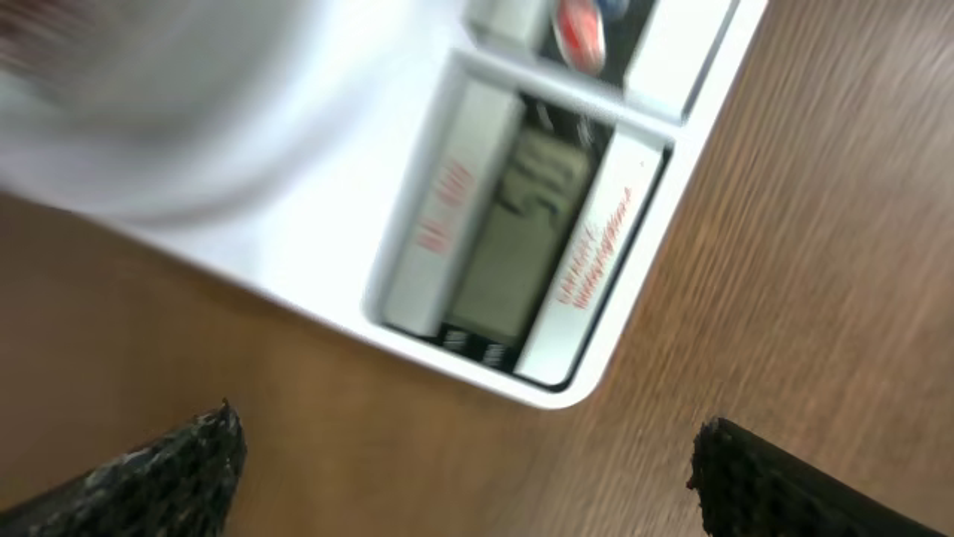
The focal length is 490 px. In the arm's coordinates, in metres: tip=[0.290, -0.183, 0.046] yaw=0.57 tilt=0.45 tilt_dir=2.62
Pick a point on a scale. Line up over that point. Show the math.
Scale: at (449, 224)
Spot straight below the gripper: (500, 393)
Gap right in the picture ≈ -0.012 m
Gap up in the picture ≈ 0.044 m
Picture right, in the arm's axes = (cos(yaw), sin(yaw)) = (cos(0.57), sin(0.57)) = (0.842, 0.540)
Picture up, in the arm's axes = (-sin(yaw), cos(yaw)) = (-0.540, 0.842)
Move = gap right × picture right + gap up × picture up = -0.012 × (0.842, 0.540) + 0.044 × (-0.540, 0.842) = (-0.034, 0.031) m
New position = tip + move = (0.290, -0.183) + (-0.034, 0.031) = (0.256, -0.152) m
Length of the move = √((-0.034)² + 0.031²) = 0.046 m
Lined up to begin with (within 0.02 m)? 0.046 ≥ 0.02, so no
